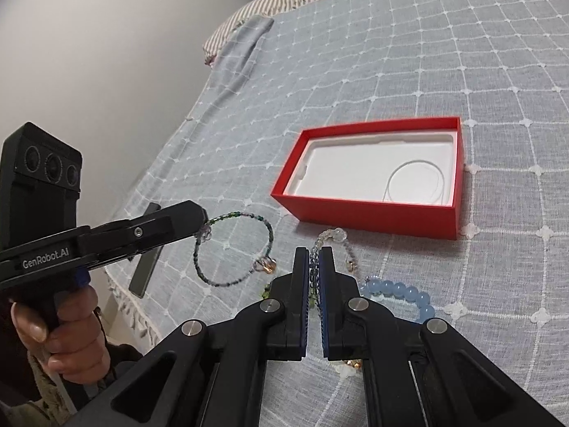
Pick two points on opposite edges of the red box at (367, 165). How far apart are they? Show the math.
Physical span ≈ 10.4 cm
Endpoints: (363, 229), (371, 122)
Span in the image = √((371 − 363)² + (229 − 122)²) = 107 px
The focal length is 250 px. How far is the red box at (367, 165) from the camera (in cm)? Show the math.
Distance from the camera = focal length × physical span / span in the image = 250 × 10.4 / 107 = 24.3 cm
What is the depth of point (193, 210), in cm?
12.3
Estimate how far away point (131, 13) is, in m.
1.072
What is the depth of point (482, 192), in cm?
19.2
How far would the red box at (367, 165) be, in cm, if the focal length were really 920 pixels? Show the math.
Distance from the camera = focal length × physical span / span in the image = 920 × 10.4 / 107 = 89.4 cm
